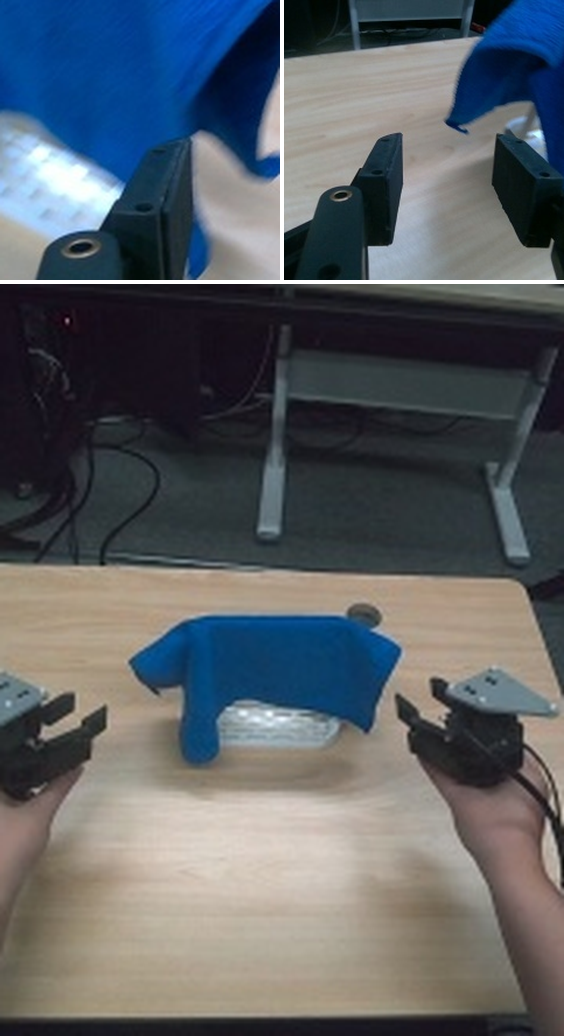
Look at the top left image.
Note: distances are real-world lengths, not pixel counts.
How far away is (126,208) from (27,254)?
0.203 metres

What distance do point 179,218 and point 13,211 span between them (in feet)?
0.646

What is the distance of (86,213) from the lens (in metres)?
0.265

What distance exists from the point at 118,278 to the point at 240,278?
0.192 m

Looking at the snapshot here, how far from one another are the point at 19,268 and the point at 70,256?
0.658 ft

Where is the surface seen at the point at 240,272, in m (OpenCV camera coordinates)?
(0.056, 0.075, 0.241)

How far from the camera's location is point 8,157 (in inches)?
11.96

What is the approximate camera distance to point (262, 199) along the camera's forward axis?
0.917 ft

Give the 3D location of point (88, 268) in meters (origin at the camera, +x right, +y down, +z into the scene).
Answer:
(-0.007, 0.019, 0.067)

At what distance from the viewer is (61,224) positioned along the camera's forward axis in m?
0.259

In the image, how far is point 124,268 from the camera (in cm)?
7.3

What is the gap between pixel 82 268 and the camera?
6.7cm

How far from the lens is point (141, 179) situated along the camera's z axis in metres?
0.086

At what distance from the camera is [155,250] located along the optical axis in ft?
0.242

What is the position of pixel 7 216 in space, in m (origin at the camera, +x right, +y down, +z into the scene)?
(-0.076, 0.046, 0.283)

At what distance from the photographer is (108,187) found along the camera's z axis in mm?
279
